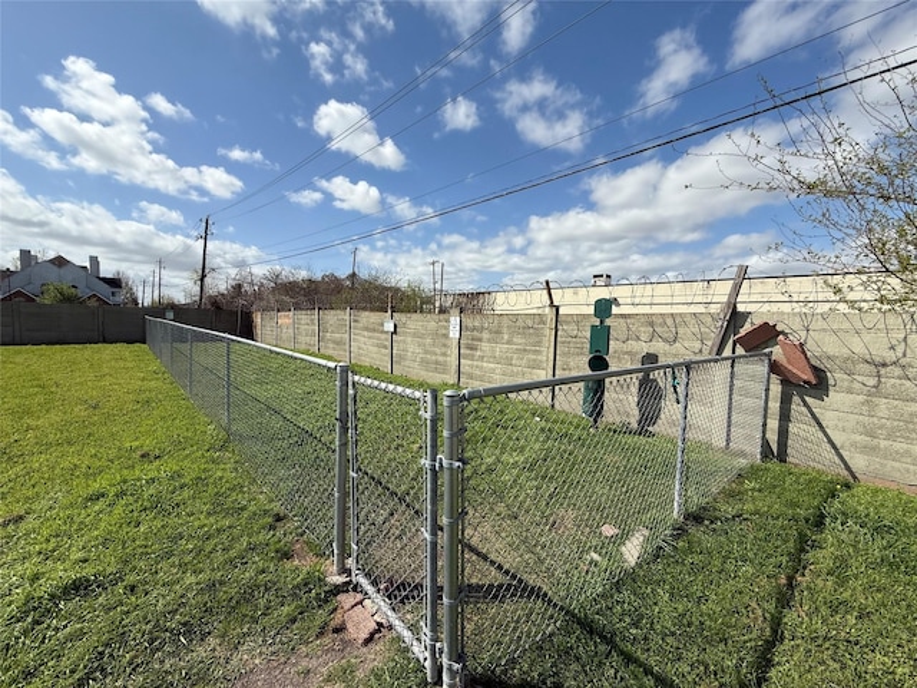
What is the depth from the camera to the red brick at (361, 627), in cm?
211.0
